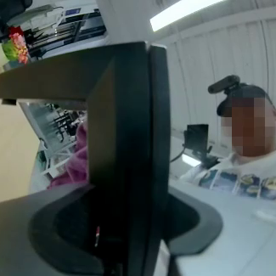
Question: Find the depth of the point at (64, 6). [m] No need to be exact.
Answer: 1.8 m.

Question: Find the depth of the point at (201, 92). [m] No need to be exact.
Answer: 1.9 m.

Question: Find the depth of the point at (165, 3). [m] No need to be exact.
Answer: 1.3 m.

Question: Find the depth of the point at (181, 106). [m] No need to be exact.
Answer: 2.4 m.

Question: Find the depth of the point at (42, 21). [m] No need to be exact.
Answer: 1.6 m.

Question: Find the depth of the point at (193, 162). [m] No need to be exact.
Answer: 2.4 m.

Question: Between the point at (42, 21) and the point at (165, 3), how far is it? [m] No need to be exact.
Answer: 2.6 m.

